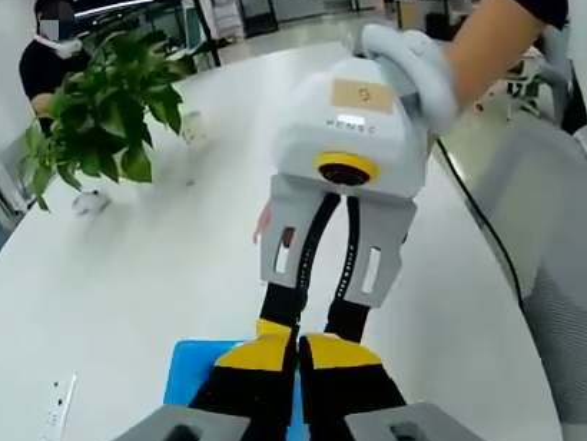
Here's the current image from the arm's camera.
Query: How far back from the lens is the table @ (189,269)? Reply in plain English.
Result: 42.1 cm, roughly.
Query: Which sits in front relative to the camera, the spot at pixel (387,5) or the leafy plant @ (105,119)? Reply in plain English.
Result: The leafy plant @ (105,119) is in front.
Query: What distance is the spot at pixel (297,423) from the camera at? Reply in plain English.
Result: It's about 23.9 cm away.
